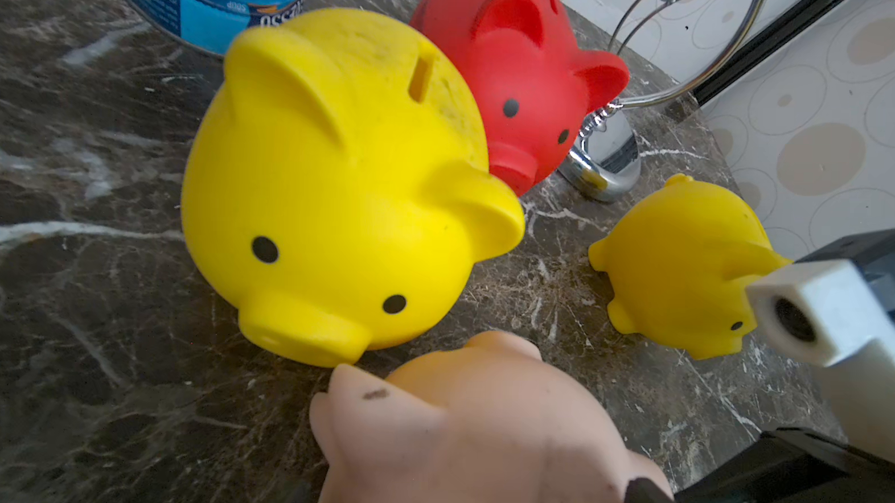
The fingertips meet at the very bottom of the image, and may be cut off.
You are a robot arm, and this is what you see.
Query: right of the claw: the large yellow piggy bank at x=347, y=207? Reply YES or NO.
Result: NO
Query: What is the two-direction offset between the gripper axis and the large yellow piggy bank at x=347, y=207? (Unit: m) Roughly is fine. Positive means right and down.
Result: [-0.03, -0.06]
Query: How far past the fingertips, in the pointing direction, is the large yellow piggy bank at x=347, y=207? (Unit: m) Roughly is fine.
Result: 0.04
